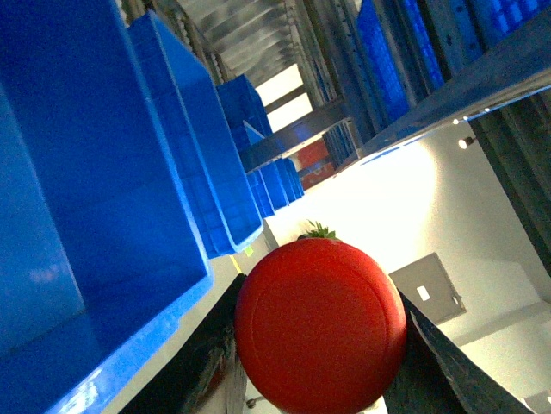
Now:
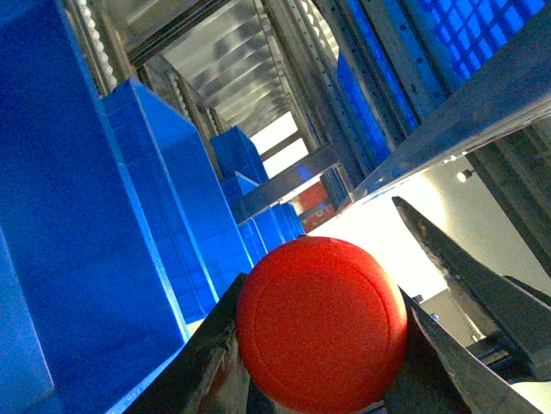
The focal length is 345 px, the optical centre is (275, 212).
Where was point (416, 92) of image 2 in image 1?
[451, 43]
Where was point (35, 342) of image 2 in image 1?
[66, 264]
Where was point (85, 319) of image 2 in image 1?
[113, 247]
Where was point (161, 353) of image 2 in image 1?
[185, 281]
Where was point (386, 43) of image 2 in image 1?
out of view
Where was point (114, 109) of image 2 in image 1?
[135, 43]
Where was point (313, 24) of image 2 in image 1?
out of view
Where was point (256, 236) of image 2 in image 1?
[262, 187]
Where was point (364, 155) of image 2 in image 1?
[377, 111]
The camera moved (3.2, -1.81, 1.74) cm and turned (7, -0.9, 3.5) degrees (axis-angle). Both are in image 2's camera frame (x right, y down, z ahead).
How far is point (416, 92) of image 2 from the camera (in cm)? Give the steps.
Match in image 1: (451, 43)
Lens distortion: small
Without the rotation = (451, 43) rotated by (-7, 0.9, -3.5) degrees = (440, 82)
Disparity in x = 440 - 416 = 24 px
Pixels from centre = 440 - 275 = 165 px
Depth = (focal length * move right - pixels from centre * move ahead) / disparity = (345 * 3.2 - 165 * 1.74) / 24 = (1104 - 287.1) / 24 = 816.9 / 24 = 34.0 cm
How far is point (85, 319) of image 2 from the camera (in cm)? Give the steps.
Match in image 1: (113, 247)
Lens distortion: small
Without the rotation = (113, 247) rotated by (-7, 0.9, -3.5) degrees = (120, 300)
Disparity in x = 120 - 85 = 35 px
Pixels from centre = 120 - 275 = -155 px
Depth = (focal length * move right - pixels from centre * move ahead) / disparity = (345 * 3.2 - (-155) * 1.74) / 35 = (1104 - (-269.7)) / 35 = 1373.7 / 35 = 39.2 cm
